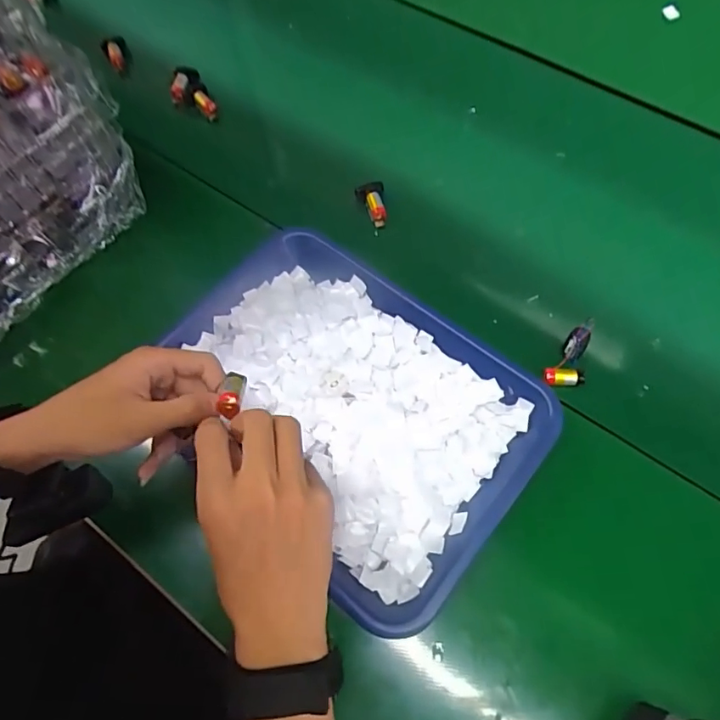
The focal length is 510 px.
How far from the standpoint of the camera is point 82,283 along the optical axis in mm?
561

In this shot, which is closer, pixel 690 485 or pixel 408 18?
pixel 690 485

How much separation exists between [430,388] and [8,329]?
43.6cm

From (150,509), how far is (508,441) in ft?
1.096

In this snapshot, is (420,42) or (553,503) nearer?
(553,503)

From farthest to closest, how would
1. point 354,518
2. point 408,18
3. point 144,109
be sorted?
point 144,109
point 408,18
point 354,518

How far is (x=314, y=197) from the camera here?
1111mm

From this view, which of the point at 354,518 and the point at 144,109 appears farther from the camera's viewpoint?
the point at 144,109

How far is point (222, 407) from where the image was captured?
0.338 m

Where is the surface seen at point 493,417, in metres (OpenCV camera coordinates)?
(0.123, 0.053, 0.469)

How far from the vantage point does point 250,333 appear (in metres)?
0.502

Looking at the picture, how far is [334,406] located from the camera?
46.7 cm

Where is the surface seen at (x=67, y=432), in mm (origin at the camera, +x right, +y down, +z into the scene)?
(-186, 46, 325)

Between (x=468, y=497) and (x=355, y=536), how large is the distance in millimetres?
104

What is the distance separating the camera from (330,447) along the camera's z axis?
0.448 meters

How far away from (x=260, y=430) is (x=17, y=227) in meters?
0.324

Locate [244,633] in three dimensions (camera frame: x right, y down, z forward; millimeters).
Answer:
(-61, 146, 272)

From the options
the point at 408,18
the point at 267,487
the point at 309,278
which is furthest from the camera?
the point at 408,18

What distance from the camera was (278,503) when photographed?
0.915 feet

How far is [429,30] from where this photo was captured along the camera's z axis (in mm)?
692

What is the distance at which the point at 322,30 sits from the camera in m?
0.795

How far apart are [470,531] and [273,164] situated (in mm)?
885

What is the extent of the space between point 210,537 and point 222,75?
38.95 inches
